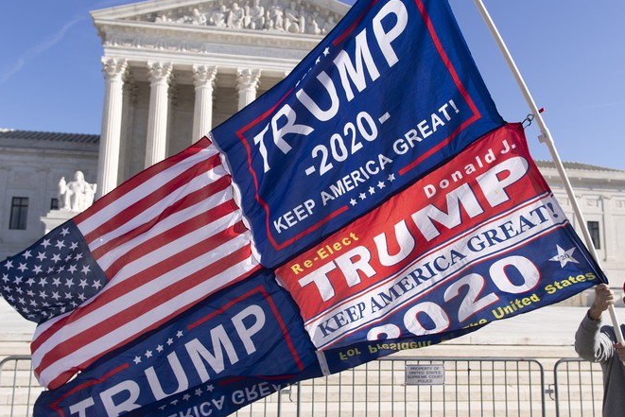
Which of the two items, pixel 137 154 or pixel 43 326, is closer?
pixel 43 326

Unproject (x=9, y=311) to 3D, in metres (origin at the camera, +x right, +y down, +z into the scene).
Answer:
(-9.12, 3.11, 17.87)

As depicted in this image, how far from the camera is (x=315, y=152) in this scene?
3.48 m

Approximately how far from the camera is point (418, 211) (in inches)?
132

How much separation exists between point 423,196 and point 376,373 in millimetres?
5066

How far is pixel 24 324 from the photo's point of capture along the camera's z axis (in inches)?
472

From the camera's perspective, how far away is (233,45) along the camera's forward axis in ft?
133

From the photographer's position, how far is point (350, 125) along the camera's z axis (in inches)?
137

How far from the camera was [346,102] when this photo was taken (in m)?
3.50

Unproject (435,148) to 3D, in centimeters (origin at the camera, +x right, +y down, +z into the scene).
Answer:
(71, -35, 339)

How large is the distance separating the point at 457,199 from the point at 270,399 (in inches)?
189

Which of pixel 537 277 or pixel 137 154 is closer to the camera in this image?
pixel 537 277

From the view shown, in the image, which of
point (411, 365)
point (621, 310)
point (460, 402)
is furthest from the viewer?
point (621, 310)

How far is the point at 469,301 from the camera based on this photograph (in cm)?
318

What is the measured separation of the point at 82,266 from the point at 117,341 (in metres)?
0.52

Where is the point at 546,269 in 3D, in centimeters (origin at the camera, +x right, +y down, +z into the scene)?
(124, 33, 308)

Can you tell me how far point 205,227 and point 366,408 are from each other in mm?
3678

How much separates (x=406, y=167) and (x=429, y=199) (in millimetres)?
228

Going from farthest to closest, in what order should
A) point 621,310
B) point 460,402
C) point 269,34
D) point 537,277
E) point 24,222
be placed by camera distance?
point 24,222
point 269,34
point 621,310
point 460,402
point 537,277

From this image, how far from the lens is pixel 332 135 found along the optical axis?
3.50 metres

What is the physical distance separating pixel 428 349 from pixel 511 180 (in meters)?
6.53

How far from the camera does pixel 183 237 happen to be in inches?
141
